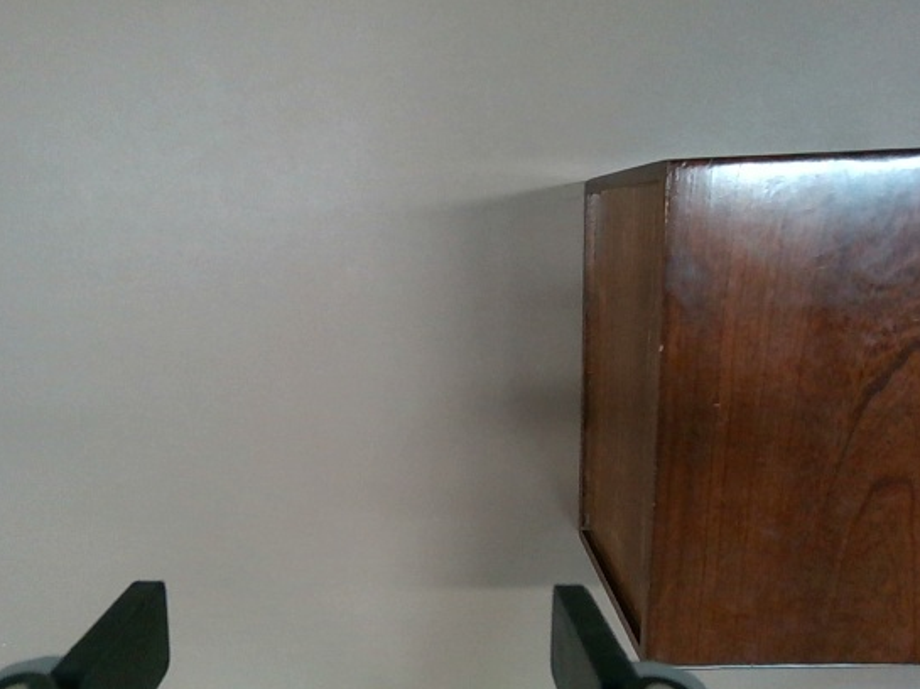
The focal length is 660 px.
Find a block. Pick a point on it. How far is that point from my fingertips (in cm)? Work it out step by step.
Where the fingertips would meet: at (359, 619), depth ~ 16.4 cm
Block: at (757, 492), depth ~ 42.6 cm
Forward = object depth - fingertip depth = 42.6 - 16.4 = 26.2 cm
Right of the fingertips ~ 24.4 cm
Down from the fingertips ~ 1.6 cm
Straight-line distance = sqrt(forward**2 + right**2 + down**2) = sqrt(26.2**2 + 24.4**2 + 1.6**2) = 35.8 cm
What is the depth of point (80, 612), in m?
0.710
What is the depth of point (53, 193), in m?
0.614
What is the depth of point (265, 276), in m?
0.623
